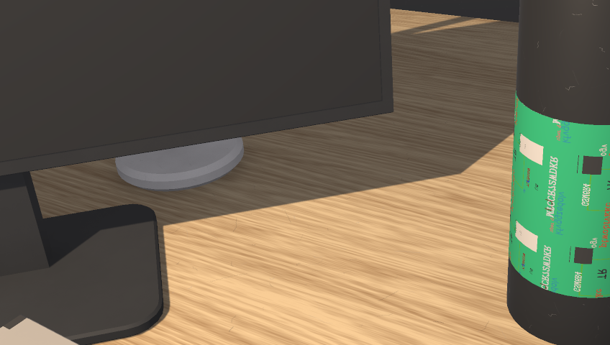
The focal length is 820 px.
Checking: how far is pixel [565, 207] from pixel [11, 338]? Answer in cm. about 31.0 centimetres
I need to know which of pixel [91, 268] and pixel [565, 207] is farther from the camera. pixel [91, 268]
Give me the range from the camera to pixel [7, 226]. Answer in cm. about 59.8 centimetres
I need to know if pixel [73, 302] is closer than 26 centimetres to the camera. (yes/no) no
